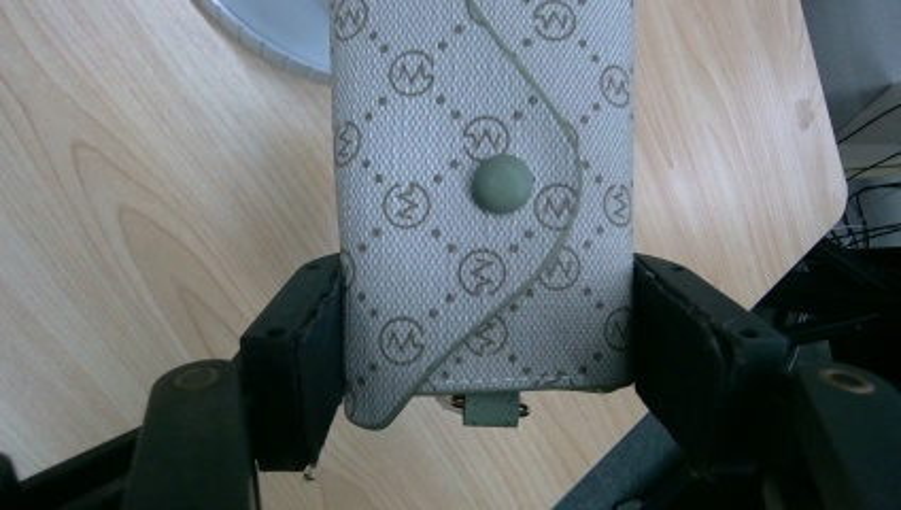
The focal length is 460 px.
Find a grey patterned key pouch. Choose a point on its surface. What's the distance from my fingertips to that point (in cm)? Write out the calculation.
Where the fingertips would meet: at (486, 281), depth ≈ 11.2 cm
Grey patterned key pouch: at (483, 92), depth ≈ 8.2 cm
Forward = object depth − fingertip depth = 8.2 − 11.2 = -3.0 cm
Right of the fingertips ≈ -0.3 cm
Down from the fingertips ≈ -3.5 cm
Straight-line distance = √(forward² + right² + down²) = √((-3.0)² + (-0.3)² + (-3.5)²) = 4.6 cm
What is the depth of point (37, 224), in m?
0.174
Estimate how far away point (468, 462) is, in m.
0.259
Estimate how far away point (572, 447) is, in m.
0.290
